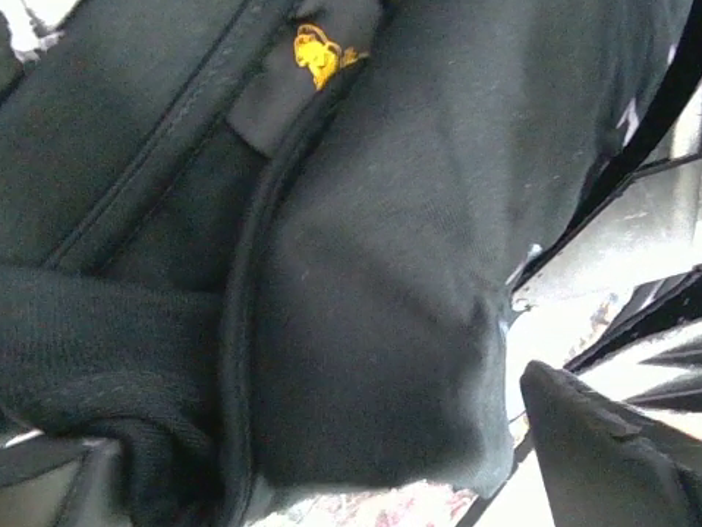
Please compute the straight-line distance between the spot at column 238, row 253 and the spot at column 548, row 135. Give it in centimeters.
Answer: 9 centimetres.
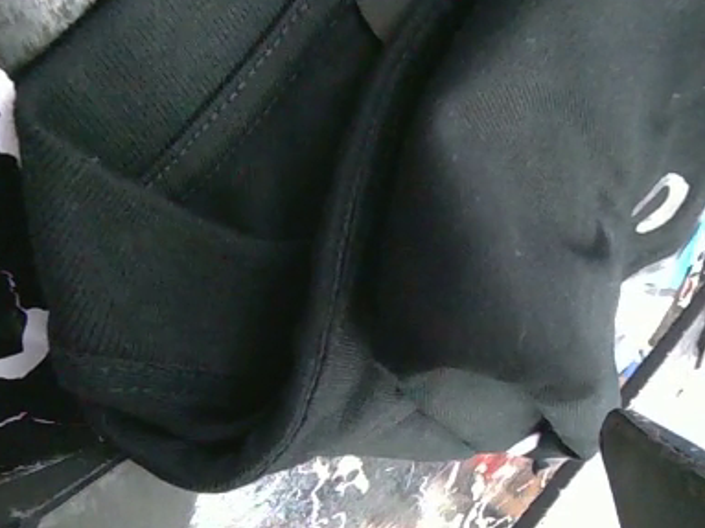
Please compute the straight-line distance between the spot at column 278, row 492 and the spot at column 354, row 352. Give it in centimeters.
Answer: 9 centimetres.
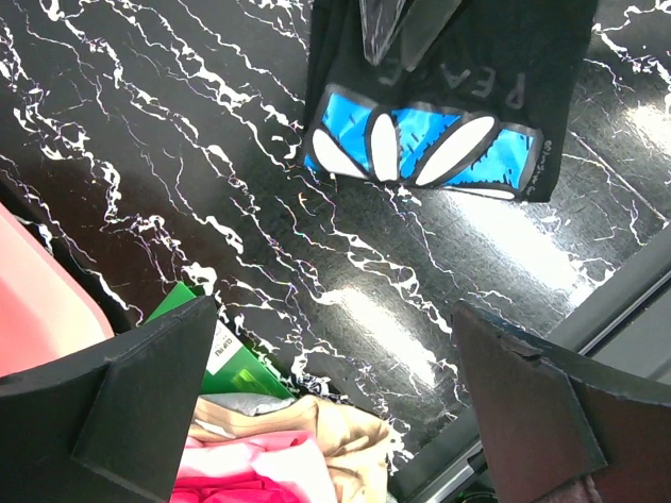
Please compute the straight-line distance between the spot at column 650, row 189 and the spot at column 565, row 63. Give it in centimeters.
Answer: 14 centimetres.
